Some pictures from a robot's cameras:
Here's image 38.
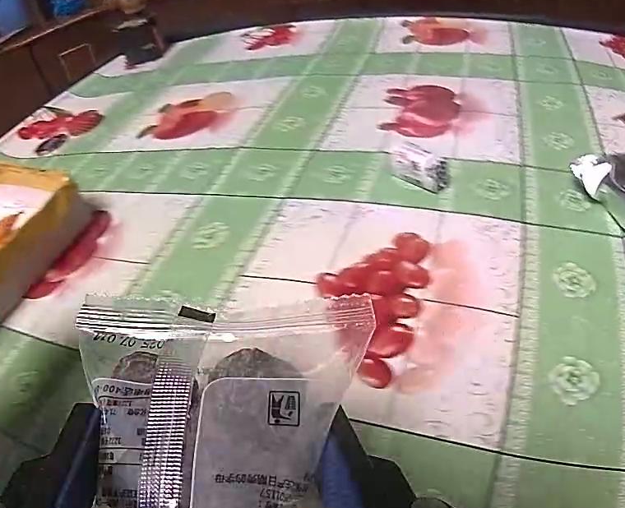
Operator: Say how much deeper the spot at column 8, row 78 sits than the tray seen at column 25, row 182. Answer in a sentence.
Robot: The gap is 1018 mm.
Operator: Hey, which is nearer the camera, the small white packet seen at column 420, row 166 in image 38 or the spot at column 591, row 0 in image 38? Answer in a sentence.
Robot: The small white packet seen at column 420, row 166 in image 38 is in front.
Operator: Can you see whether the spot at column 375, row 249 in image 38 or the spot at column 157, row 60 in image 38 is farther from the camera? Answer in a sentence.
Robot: The spot at column 157, row 60 in image 38, it's more distant.
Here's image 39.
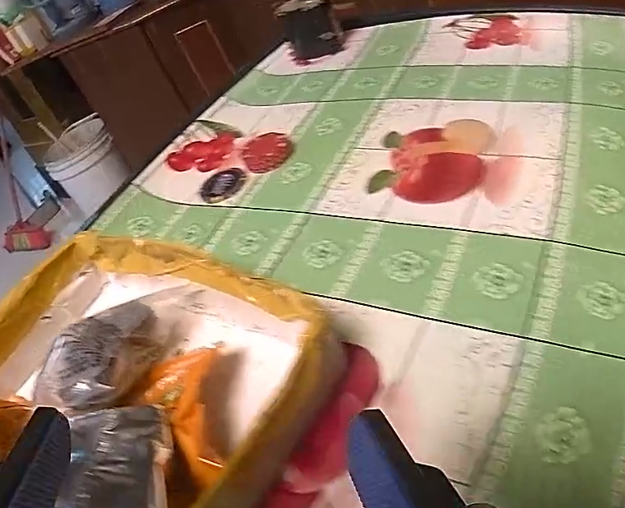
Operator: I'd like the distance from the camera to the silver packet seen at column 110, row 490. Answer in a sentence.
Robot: The camera is 152 mm from the silver packet seen at column 110, row 490.
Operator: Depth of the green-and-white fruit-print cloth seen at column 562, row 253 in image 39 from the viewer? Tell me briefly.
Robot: Depth: 225 mm.
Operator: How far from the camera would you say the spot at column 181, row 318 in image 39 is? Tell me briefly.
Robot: Close to 265 mm.
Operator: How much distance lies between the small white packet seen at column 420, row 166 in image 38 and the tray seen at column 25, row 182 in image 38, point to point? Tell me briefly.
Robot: Somewhere around 282 mm.
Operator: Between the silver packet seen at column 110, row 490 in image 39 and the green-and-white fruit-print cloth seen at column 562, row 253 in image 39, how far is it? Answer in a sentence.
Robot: They're about 221 mm apart.
